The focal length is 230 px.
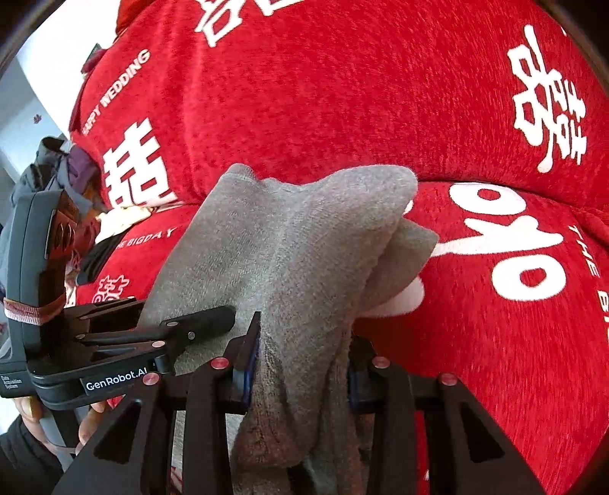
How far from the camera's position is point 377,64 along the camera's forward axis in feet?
0.618

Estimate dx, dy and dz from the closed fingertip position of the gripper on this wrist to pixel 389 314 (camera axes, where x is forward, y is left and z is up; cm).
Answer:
(7.1, -8.2, -1.4)

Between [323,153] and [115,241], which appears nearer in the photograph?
[323,153]

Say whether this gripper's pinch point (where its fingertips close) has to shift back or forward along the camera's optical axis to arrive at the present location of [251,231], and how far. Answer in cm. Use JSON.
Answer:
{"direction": "forward", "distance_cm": 5.5}

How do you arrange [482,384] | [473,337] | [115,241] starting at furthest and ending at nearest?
1. [115,241]
2. [473,337]
3. [482,384]

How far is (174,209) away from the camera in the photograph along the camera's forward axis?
22.06 inches

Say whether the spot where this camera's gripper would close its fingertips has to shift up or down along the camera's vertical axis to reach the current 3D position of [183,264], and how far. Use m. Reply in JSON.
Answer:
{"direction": "up", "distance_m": 0.033}

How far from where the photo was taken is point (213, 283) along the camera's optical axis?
0.155 metres

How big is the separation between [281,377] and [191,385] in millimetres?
33

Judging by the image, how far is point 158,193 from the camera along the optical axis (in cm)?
50.1

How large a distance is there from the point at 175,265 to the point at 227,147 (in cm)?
26.4

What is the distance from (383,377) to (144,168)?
63.9 centimetres

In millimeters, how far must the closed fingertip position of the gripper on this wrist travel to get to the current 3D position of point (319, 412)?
57

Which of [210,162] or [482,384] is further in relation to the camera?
[210,162]

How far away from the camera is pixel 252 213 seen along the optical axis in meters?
0.196

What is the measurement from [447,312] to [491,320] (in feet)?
0.159

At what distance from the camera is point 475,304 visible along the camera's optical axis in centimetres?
17.1

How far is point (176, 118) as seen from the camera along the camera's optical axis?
37.0 cm

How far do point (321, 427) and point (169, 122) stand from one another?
54.8 centimetres

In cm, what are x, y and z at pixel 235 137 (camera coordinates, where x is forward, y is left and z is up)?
(32.4, 9.9, 19.2)

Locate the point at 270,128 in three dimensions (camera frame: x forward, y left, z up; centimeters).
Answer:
(29.4, 4.1, 18.7)

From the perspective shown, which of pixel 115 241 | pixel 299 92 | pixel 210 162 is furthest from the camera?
pixel 115 241

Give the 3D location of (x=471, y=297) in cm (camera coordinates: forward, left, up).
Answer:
(17.7, -16.5, -3.6)

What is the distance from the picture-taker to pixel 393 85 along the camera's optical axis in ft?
0.650

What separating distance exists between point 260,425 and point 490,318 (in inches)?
8.20

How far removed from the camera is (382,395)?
0.215 feet

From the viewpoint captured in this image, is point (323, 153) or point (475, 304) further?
point (323, 153)
